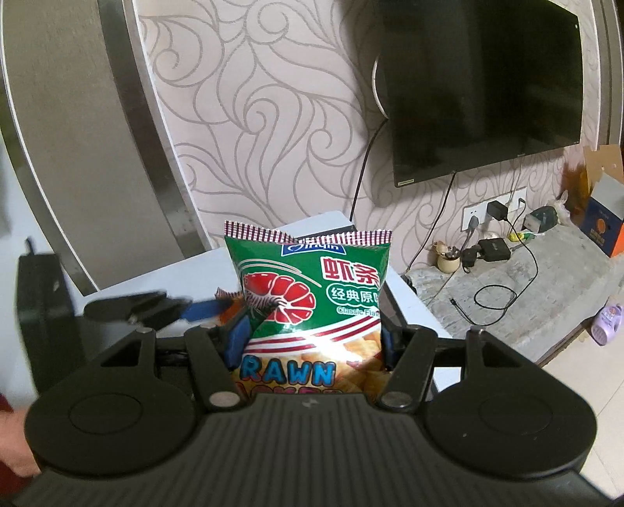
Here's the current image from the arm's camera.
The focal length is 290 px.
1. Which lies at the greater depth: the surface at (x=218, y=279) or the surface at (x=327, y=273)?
the surface at (x=218, y=279)
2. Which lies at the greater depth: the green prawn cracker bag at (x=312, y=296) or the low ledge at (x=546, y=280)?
the low ledge
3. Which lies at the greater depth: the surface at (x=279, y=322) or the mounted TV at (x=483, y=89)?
the mounted TV at (x=483, y=89)
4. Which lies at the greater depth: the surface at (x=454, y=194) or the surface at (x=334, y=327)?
the surface at (x=454, y=194)
